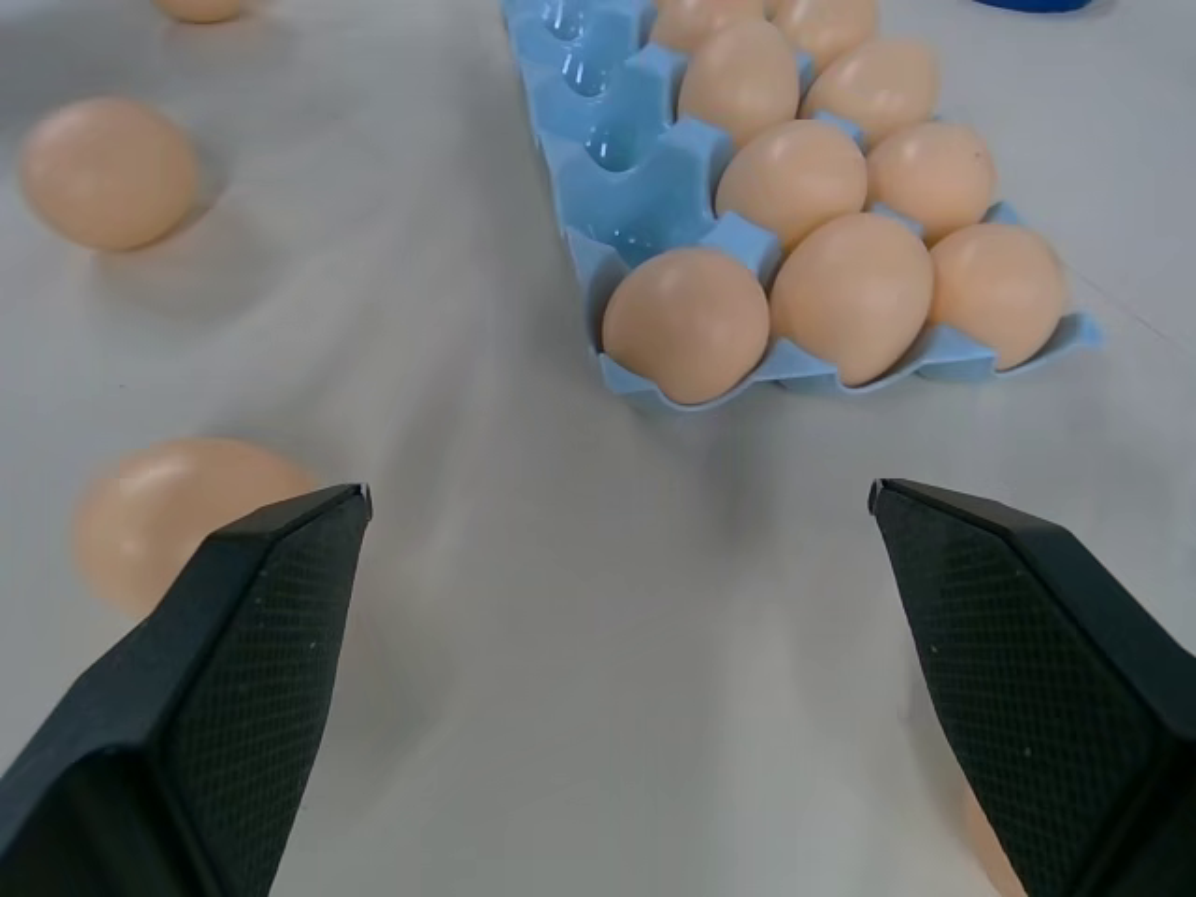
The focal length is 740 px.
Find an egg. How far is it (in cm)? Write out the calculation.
Location: (686, 316)
Opposite edges: (627, 277), (756, 366)
Apparent size = √((756 − 627)² + (366 − 277)²) = 157 px
Physical size ≈ 4.3 cm
Depth = focal length × physical size / apparent size = 740 × 4.3 / 157 = 20.3 cm
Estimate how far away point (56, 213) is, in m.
0.21
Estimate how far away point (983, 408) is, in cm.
21.5
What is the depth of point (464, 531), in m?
0.18
